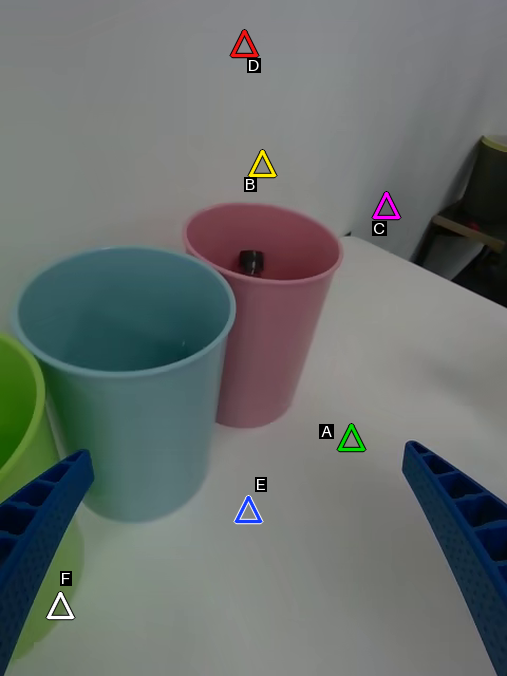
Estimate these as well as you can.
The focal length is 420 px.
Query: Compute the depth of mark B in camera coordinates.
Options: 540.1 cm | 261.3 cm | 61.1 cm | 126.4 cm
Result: 61.1 cm
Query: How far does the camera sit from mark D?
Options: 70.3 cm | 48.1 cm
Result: 48.1 cm
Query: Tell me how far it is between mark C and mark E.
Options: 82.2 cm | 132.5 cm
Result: 82.2 cm
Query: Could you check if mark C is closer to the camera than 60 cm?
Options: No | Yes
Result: No
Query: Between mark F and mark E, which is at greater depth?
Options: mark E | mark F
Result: mark E
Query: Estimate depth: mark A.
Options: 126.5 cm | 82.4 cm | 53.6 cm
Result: 53.6 cm
